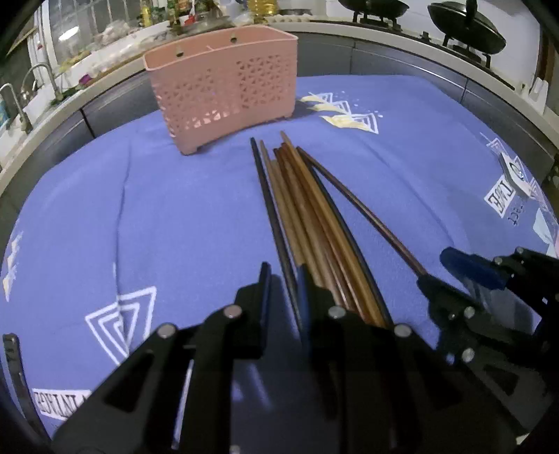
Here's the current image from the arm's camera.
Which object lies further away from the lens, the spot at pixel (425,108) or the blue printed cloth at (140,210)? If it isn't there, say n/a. spot at pixel (425,108)
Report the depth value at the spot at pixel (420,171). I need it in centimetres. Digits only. 18.4
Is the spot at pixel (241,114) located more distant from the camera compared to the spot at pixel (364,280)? Yes.
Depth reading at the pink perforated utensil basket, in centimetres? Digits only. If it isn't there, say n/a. 17.4
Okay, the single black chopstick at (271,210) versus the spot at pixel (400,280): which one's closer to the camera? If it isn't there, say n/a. spot at pixel (400,280)
